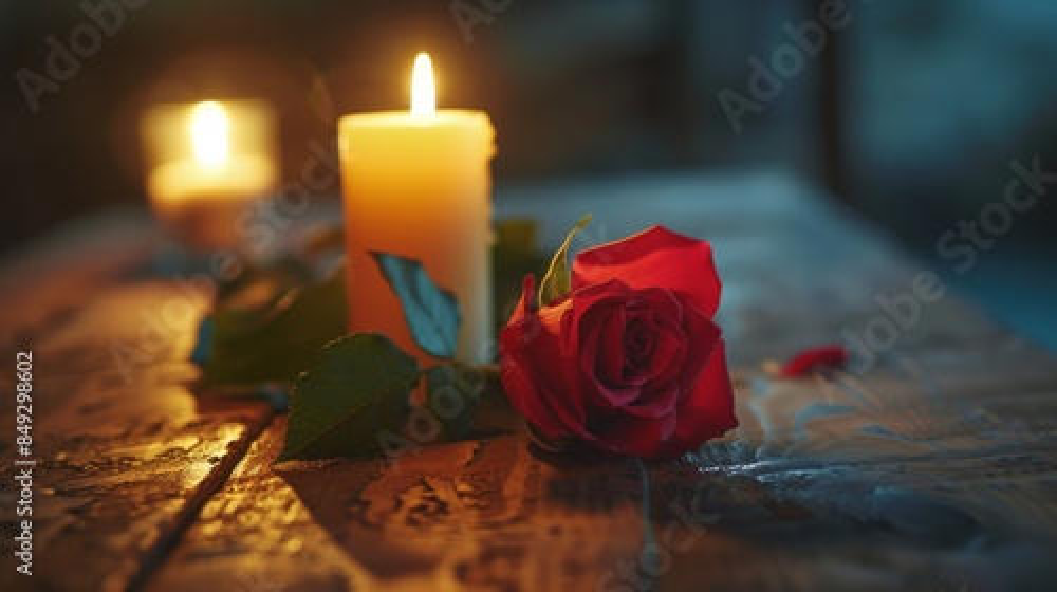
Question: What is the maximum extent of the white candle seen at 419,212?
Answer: 118 mm

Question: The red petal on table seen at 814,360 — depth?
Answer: 763 mm

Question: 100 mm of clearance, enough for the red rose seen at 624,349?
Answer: Yes

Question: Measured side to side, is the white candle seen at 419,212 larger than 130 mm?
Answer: No

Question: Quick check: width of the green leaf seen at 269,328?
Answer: 45 mm

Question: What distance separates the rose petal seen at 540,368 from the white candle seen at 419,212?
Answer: 123 mm

